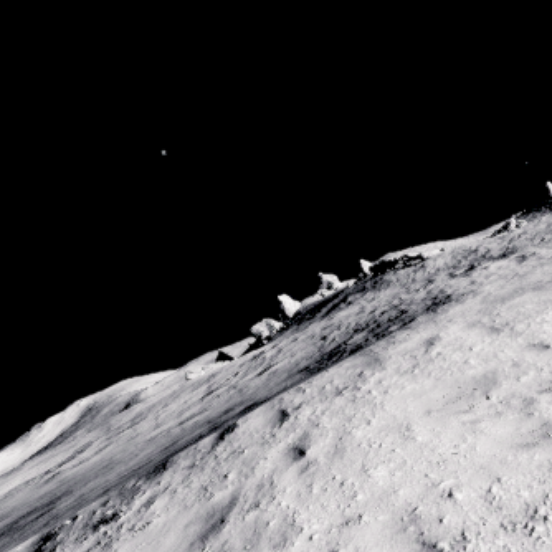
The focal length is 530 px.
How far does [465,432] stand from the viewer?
600 centimetres

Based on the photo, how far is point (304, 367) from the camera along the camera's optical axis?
1546 centimetres

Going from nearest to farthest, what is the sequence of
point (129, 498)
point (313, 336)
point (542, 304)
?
1. point (129, 498)
2. point (542, 304)
3. point (313, 336)

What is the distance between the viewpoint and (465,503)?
15.4ft

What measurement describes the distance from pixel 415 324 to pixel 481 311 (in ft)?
5.39

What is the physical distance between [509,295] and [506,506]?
26.5ft

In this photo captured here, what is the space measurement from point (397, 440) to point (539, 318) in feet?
14.6

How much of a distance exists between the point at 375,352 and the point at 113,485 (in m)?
5.64

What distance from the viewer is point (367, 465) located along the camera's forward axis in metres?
5.90

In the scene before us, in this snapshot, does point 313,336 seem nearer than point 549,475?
No

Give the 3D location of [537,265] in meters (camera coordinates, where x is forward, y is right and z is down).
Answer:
(15.49, 7.79, -0.22)

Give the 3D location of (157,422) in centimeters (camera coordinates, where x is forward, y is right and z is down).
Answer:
(2199, -497, 632)

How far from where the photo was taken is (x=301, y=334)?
28.3 m

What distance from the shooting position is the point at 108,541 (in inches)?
266

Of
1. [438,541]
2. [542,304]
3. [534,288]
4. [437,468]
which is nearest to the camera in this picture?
[438,541]

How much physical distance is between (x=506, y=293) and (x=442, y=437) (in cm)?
713

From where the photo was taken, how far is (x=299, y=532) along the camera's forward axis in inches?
205

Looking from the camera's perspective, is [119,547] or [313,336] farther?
[313,336]

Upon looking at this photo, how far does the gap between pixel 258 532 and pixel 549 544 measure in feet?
9.85

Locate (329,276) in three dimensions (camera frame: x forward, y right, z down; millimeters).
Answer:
(67847, 6983, 635)

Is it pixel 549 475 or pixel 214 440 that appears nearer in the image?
pixel 549 475

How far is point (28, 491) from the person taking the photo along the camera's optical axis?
18717mm

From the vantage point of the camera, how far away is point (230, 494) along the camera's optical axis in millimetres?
6540
